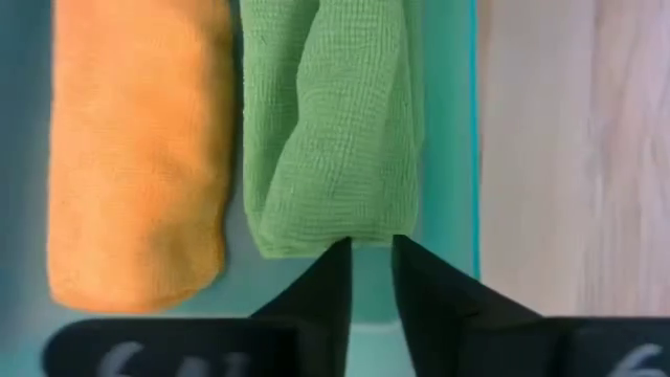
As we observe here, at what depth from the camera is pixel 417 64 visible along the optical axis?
0.14 meters

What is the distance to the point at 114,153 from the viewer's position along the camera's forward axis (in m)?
0.12

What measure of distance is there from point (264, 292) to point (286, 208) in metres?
0.06

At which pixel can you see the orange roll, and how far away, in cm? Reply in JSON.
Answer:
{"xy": [137, 157], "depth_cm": 12.1}

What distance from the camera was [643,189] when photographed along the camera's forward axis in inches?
5.45

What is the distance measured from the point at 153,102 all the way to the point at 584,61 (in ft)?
0.58

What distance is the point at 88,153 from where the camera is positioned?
121 millimetres

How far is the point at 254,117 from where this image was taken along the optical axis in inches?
4.75

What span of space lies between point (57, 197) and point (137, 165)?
3.4 centimetres

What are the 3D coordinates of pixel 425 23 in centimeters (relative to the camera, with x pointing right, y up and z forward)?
(3.9, 7.6, 15.1)

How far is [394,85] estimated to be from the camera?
11.4 cm

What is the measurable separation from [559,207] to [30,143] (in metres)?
0.24

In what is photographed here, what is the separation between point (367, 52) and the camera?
104mm

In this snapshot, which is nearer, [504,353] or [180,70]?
[504,353]

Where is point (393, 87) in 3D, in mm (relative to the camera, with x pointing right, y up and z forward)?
(18, 35, 113)

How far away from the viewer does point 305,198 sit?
0.358ft

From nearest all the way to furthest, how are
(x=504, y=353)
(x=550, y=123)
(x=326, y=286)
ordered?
(x=504, y=353)
(x=326, y=286)
(x=550, y=123)

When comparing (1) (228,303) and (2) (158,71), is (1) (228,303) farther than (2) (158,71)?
Yes
